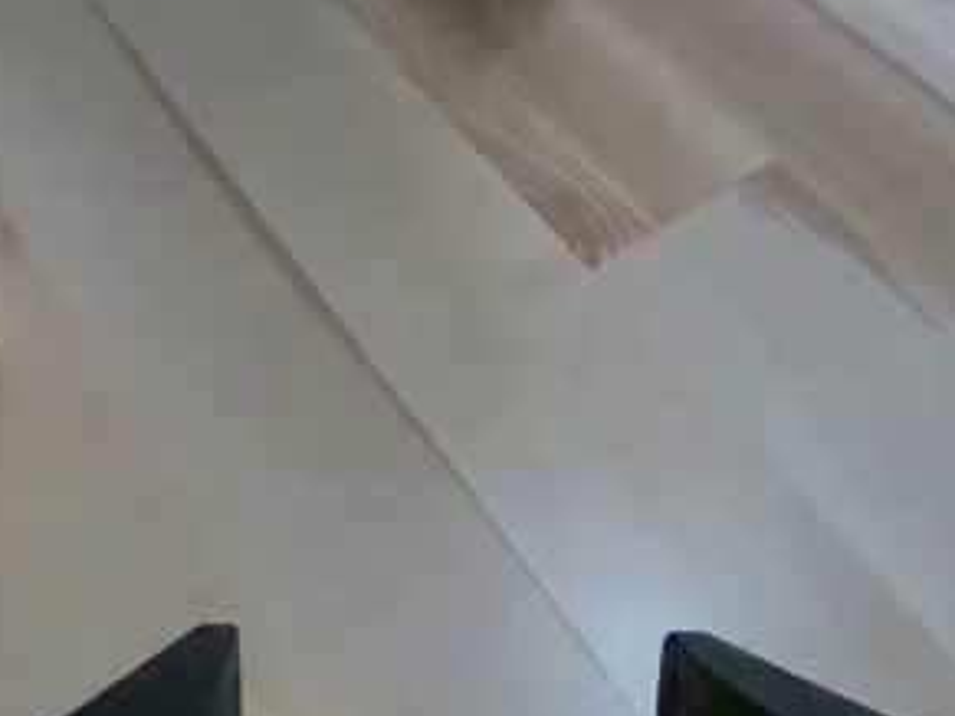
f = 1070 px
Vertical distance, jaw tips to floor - 55 millimetres
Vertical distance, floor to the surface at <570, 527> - 0 millimetres
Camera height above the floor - 161 millimetres
